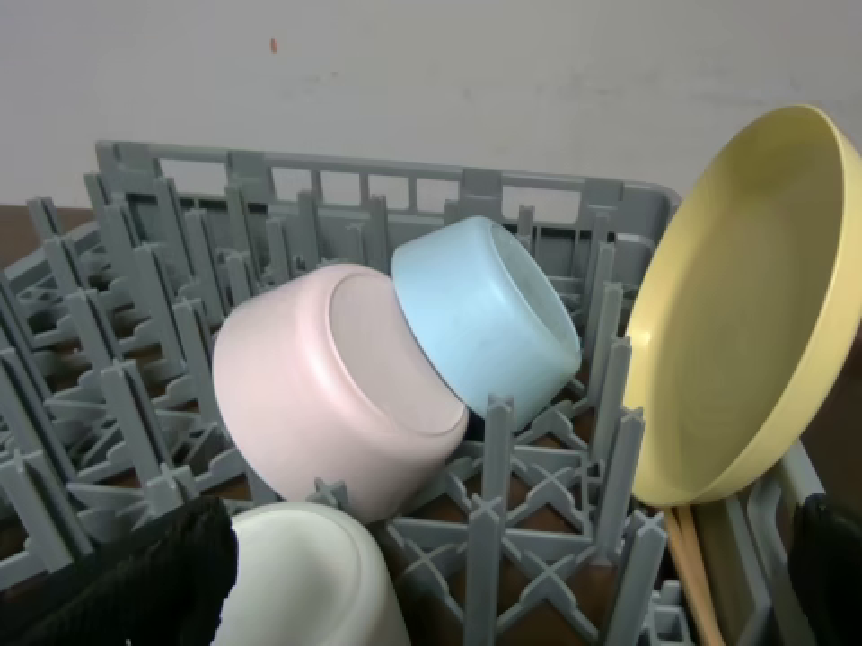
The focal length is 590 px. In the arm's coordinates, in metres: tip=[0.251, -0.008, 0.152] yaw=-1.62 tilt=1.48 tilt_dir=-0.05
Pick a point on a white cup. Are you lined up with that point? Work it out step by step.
White cup: at (316, 575)
Where the gripper would land if lowered straight down: below the picture
Error right in the picture ≈ -0.043 m
Error up in the picture ≈ 0.027 m
Picture right, in the arm's axes = (cos(yaw), sin(yaw)) = (cos(-1.62), sin(-1.62)) = (-0.049, -0.999)
Picture up, in the arm's axes = (-sin(yaw), cos(yaw)) = (0.999, -0.049)
Move = error right × picture right + error up × picture up = -0.043 × (-0.049, -0.999) + 0.027 × (0.999, -0.049) = (0.029, 0.042) m
New position = tip + move = (0.251, -0.008) + (0.029, 0.042) = (0.280, 0.034) m
Distance to move = √(0.029² + 0.042²) = 0.051 m
Lined up (within 0.02 m)? 0.051 ≥ 0.02, so no
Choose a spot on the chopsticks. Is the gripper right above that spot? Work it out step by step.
Chopsticks: at (692, 575)
Where the gripper would land if lowered straight down: below the picture
Error right in the picture ≈ 0.088 m
Error up in the picture ≈ 0.090 m
Picture right, in the arm's axes = (cos(yaw), sin(yaw)) = (cos(-1.62), sin(-1.62)) = (-0.049, -0.999)
Picture up, in the arm's axes = (-sin(yaw), cos(yaw)) = (0.999, -0.049)
Move = error right × picture right + error up × picture up = 0.088 × (-0.049, -0.999) + 0.090 × (0.999, -0.049) = (0.086, -0.092) m
New position = tip + move = (0.251, -0.008) + (0.086, -0.092) = (0.337, -0.100) m
Distance to move = √(0.086² + (-0.092)²) = 0.126 m
Lined up (within 0.02 m)? 0.126 ≥ 0.02, so no
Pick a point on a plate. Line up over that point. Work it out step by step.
Plate: at (746, 307)
Where the gripper would land if lowered straight down: below the picture
Error right in the picture ≈ 0.116 m
Error up in the picture ≈ 0.175 m
Picture right, in the arm's axes = (cos(yaw), sin(yaw)) = (cos(-1.62), sin(-1.62)) = (-0.049, -0.999)
Picture up, in the arm's axes = (-sin(yaw), cos(yaw)) = (0.999, -0.049)
Move = error right × picture right + error up × picture up = 0.116 × (-0.049, -0.999) + 0.175 × (0.999, -0.049) = (0.169, -0.124) m
New position = tip + move = (0.251, -0.008) + (0.169, -0.124) = (0.420, -0.132) m
Distance to move = √(0.169² + (-0.124)²) = 0.210 m
Lined up before moving (within 0.02 m)? 0.210 ≥ 0.02, so no
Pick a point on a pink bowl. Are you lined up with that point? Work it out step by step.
Pink bowl: at (333, 388)
Where the gripper would land if lowered straight down: below the picture
Error right in the picture ≈ -0.063 m
Error up in the picture ≈ 0.114 m
Picture right, in the arm's axes = (cos(yaw), sin(yaw)) = (cos(-1.62), sin(-1.62)) = (-0.049, -0.999)
Picture up, in the arm's axes = (-sin(yaw), cos(yaw)) = (0.999, -0.049)
Move = error right × picture right + error up × picture up = -0.063 × (-0.049, -0.999) + 0.114 × (0.999, -0.049) = (0.117, 0.057) m
New position = tip + move = (0.251, -0.008) + (0.117, 0.057) = (0.368, 0.049) m
Distance to move = √(0.117² + 0.057²) = 0.130 m
Lined up (within 0.02 m)? 0.130 ≥ 0.02, so no
